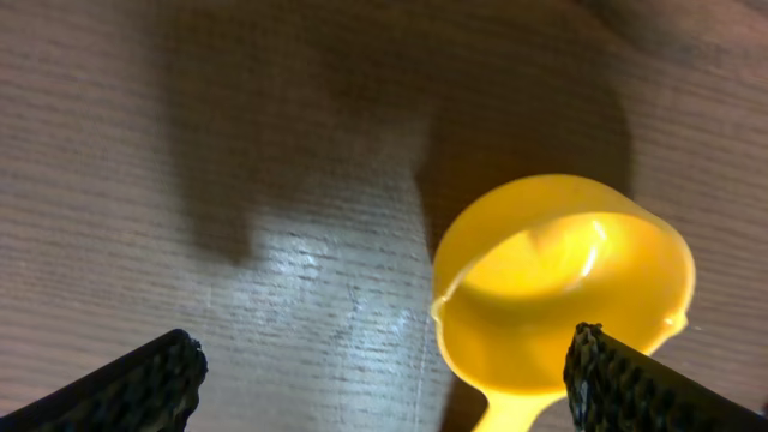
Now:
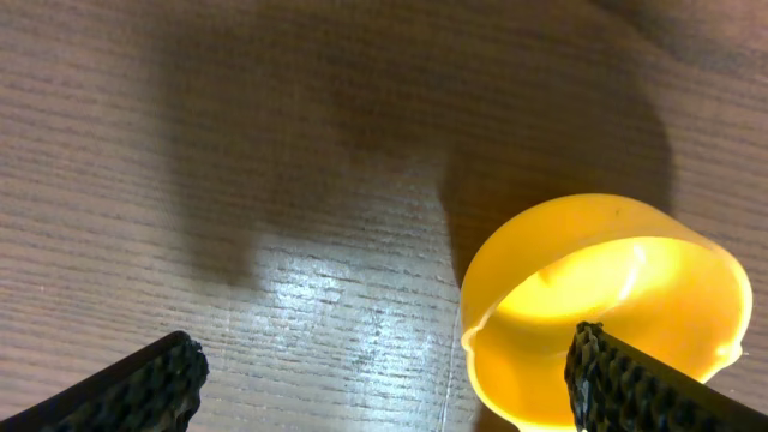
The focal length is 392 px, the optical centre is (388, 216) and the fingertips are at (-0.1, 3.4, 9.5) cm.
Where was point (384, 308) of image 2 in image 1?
[361, 285]
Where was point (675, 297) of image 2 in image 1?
[630, 272]
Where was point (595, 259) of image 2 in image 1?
[558, 237]
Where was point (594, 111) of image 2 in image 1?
[559, 96]
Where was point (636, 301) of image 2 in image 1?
[597, 276]
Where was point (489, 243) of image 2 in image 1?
[458, 220]
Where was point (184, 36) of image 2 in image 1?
[163, 16]
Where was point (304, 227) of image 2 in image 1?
[282, 206]
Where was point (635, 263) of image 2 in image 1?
[595, 239]
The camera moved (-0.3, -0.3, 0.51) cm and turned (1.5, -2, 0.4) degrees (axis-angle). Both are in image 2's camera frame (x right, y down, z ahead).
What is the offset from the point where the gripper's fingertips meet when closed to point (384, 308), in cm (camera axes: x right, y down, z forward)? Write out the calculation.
In image 1: (361, 285)
Lens distortion: small, but the parallax is too slight for a reliable depth
Estimated depth ≈ 12.2 cm
Right of the camera = (x − centre x) × depth / focal length = (384 − 388) × 12.2 / 392 = -0.1 cm
Down from the camera = (y − centre y) × depth / focal length = (308 − 216) × 12.2 / 392 = 2.9 cm
From the fingertips = (right, down, depth) − fingertips = (-0.1, 2.9, 12.2) − (-0.1, 3.4, 9.5) = (0.0, -0.5, 2.7) cm
Between the fingers? no
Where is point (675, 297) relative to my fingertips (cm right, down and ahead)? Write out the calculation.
In image 1: (630, 272)
Lens distortion: small
Without the rotation = (630, 272) rotated by (-1.5, 2, -0.4) degrees = (651, 282)
Parallax in x = 651 − 675 = -24 px
Pixels from centre = 651 − 388 = 263 px
Depth = (focal length × move right − pixels from centre × move ahead) / parallax = (392 × (-0.3) − 263 × 0.51) / (-24) = (-117.6 − 134.13) / (-24) = -251.73 / (-24) = 10.5 cm
Right of the camera = (x − centre x) × depth / focal length = (675 − 388) × 10.5 / 392 = 7.7 cm
Down from the camera = (y − centre y) × depth / focal length = (297 − 216) × 10.5 / 392 = 2.2 cm
From the fingertips = (right, down, depth) − fingertips = (7.7, 2.2, 10.5) − (-0.1, 3.4, 9.5) = (7.8, -1.2, 1.0) cm
Between the fingers? no
